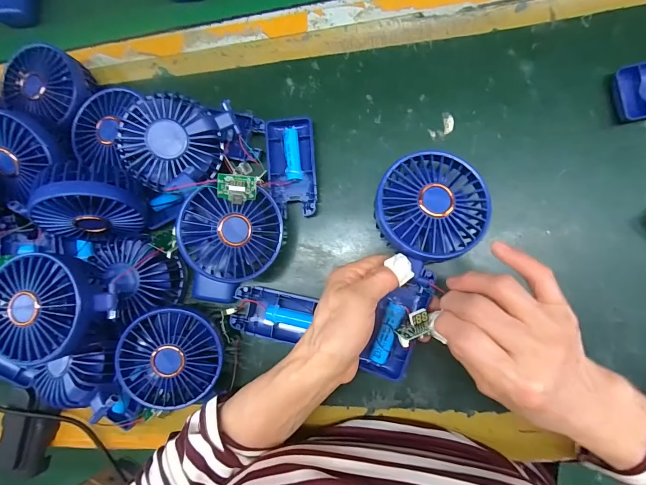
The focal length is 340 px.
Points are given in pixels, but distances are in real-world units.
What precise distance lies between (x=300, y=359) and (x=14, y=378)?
12.38 inches

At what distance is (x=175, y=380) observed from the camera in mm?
294

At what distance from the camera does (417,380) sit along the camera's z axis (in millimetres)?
300

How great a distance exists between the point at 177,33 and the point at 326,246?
283mm

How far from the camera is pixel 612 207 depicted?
11.30 inches

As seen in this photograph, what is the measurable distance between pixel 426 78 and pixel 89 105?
1.060ft

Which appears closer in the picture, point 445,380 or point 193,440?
point 193,440

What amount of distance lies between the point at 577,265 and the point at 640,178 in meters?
0.088

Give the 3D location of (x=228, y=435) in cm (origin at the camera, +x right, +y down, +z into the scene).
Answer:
(-6.9, 14.1, 24.9)

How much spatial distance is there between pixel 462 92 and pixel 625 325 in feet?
0.784

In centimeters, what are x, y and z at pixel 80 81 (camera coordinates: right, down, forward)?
(-24.5, -16.3, 34.4)

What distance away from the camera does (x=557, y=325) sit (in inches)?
7.95

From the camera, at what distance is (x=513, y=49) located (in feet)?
1.009

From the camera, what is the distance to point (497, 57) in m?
0.309

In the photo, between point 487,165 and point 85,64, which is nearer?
point 487,165

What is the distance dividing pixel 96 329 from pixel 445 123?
1.162 ft

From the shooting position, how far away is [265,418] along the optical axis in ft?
0.798

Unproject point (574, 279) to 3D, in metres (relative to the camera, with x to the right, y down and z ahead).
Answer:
(0.213, 0.031, 0.288)

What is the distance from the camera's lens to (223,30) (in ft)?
1.187

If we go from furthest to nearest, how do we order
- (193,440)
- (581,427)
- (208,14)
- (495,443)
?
(208,14) → (495,443) → (193,440) → (581,427)

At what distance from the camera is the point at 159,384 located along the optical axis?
290 millimetres

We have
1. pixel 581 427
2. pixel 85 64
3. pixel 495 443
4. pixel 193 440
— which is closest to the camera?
pixel 581 427

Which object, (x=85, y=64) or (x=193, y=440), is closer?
(x=193, y=440)
